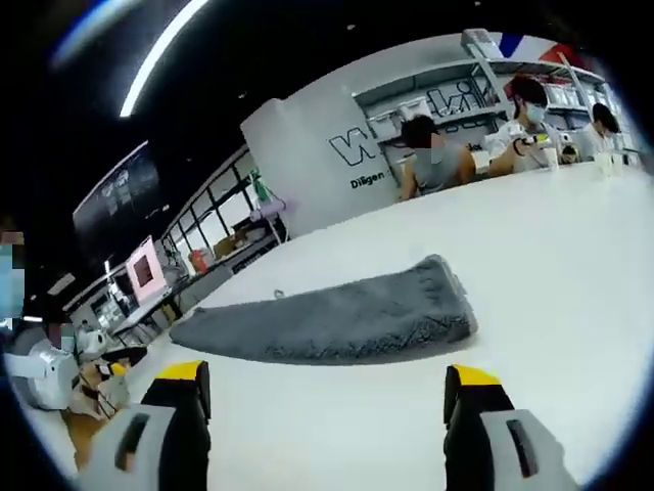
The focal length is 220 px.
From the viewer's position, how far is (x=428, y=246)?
0.400m

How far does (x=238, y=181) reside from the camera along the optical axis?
370.4 cm

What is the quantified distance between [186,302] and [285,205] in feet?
6.087

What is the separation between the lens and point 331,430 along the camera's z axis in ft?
0.484

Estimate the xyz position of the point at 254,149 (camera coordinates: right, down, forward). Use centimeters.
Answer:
(-109.6, -171.2, 278.1)

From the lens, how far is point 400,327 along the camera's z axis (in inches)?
8.16

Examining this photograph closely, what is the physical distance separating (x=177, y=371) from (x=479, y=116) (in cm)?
290.0

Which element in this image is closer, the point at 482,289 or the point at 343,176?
the point at 482,289

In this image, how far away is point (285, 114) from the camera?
2434 mm

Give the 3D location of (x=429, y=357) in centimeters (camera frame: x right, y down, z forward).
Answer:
(9.8, 9.1, 17.7)

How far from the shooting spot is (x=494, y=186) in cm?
56.7

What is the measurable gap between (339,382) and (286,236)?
3051 millimetres

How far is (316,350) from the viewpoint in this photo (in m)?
0.241

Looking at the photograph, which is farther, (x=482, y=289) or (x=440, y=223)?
(x=440, y=223)

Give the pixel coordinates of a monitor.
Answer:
[141,271]

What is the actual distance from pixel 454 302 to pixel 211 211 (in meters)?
5.111

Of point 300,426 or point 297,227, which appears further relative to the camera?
point 297,227

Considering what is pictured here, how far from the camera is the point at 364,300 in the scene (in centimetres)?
30.3
